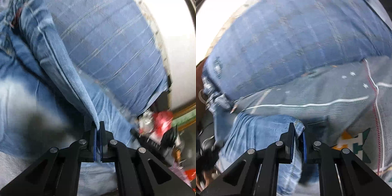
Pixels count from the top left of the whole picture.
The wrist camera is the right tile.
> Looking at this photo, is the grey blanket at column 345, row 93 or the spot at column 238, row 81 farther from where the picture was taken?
the spot at column 238, row 81
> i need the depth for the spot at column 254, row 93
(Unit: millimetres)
approximately 489 millimetres
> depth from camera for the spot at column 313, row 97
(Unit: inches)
approximately 9.9 inches
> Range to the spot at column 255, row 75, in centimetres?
approximately 41.0 centimetres
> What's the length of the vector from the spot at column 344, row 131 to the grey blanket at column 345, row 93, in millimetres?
approximately 96 millimetres
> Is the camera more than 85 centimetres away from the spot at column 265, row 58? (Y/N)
N
